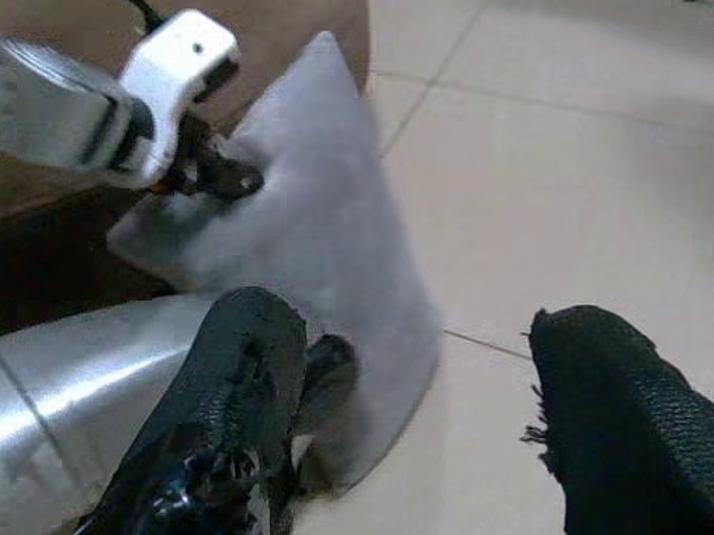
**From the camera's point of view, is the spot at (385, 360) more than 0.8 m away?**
No

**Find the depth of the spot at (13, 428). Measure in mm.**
276 mm

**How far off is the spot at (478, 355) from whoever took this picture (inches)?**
28.7 in

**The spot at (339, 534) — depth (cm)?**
61.6 cm

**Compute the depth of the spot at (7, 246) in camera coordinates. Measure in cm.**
47.9 cm

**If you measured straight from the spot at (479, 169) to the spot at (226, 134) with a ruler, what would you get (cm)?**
49.9 cm

